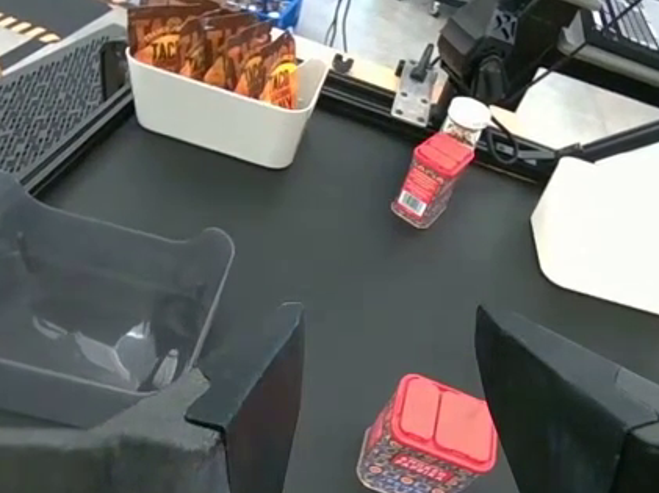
how much to nudge the hand left or right for the lid @ (x=440, y=423)
Use centimeters. Answer in a sentence.
Centering the tool tip on the lid @ (x=440, y=423) calls for a sideways translation of 5cm right.
From the gripper's perspective, how far above or below its aim is the lid @ (x=440, y=423) in centimeters? Answer in a sentence.
In the tool frame, the lid @ (x=440, y=423)'s up/down displacement from the approach line is 15cm down.
Report the distance the lid @ (x=440, y=423) lies ahead of the fingertips along the gripper's heading. Use centimeters. Answer in a sentence.
The forward offset of the lid @ (x=440, y=423) from the gripper's fingertips along the approach axis is 15cm.
